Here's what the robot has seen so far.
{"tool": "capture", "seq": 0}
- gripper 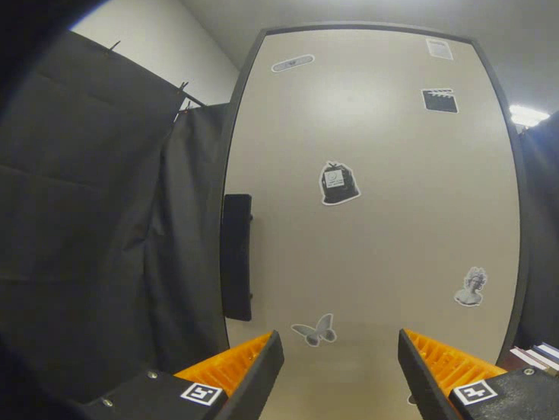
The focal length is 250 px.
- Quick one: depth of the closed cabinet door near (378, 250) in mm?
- 232 mm
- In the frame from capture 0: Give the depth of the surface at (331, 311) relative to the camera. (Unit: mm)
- 235 mm
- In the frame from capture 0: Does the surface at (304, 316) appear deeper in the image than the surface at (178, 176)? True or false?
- false
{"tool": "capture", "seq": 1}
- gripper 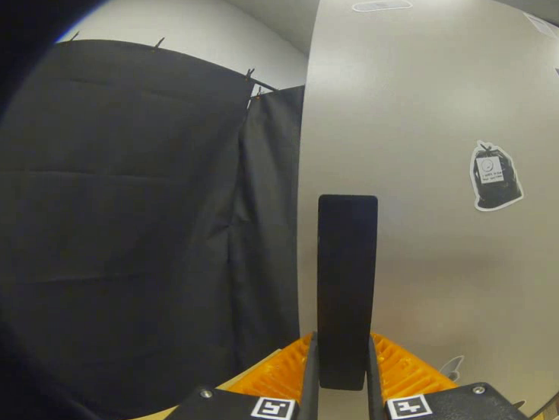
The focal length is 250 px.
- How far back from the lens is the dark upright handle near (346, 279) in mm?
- 132 mm
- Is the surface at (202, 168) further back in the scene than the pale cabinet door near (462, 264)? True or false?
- true
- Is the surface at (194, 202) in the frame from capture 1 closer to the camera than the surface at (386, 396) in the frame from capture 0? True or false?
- false
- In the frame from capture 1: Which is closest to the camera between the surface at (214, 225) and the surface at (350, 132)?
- the surface at (350, 132)
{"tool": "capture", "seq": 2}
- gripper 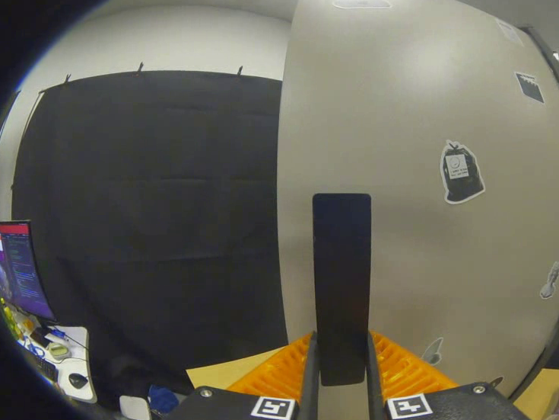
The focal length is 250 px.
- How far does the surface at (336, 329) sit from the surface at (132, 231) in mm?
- 820 mm
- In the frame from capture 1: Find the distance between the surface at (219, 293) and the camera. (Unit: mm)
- 1109 mm
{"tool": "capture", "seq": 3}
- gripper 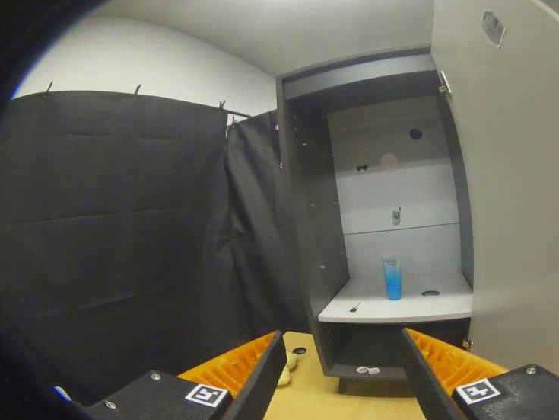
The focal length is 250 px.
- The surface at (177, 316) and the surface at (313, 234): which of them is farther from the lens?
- the surface at (177, 316)
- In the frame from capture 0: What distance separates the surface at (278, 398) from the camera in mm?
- 233 mm
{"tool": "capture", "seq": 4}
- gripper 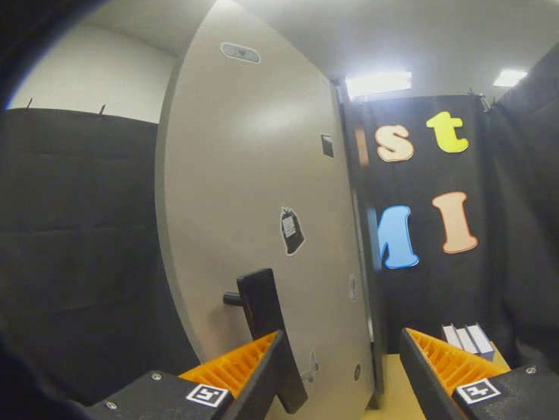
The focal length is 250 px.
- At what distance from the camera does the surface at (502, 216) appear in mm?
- 724 mm
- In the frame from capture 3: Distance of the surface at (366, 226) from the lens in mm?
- 700 mm
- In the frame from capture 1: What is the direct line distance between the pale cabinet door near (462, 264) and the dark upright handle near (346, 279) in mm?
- 103 mm
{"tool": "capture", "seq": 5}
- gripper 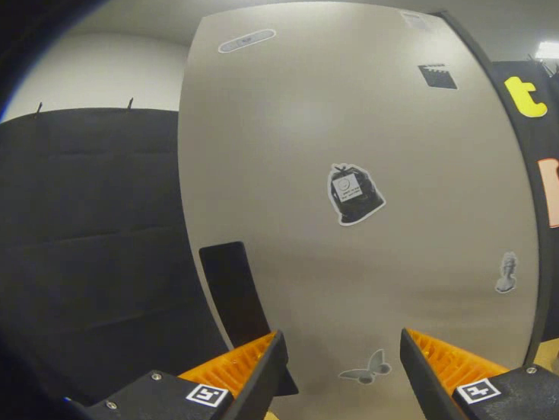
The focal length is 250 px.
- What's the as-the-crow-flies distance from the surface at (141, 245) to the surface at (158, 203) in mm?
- 213 mm
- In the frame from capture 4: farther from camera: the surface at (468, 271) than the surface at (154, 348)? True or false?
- false
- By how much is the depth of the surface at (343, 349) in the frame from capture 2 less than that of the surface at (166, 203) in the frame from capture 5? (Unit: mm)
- 894 mm
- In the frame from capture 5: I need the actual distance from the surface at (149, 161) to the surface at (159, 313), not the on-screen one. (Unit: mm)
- 722 mm
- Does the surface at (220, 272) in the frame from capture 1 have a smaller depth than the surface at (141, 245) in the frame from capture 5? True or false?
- false
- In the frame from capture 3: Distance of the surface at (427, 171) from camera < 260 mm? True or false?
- false
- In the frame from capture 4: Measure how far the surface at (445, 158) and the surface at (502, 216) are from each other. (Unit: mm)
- 389 mm
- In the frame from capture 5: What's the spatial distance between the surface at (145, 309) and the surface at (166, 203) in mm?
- 501 mm
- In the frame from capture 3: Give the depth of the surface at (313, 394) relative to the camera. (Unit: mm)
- 527 mm
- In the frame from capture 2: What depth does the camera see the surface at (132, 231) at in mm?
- 741 mm
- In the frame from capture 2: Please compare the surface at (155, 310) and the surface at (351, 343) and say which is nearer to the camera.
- the surface at (351, 343)
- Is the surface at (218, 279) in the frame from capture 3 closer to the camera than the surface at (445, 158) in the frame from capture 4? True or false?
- false
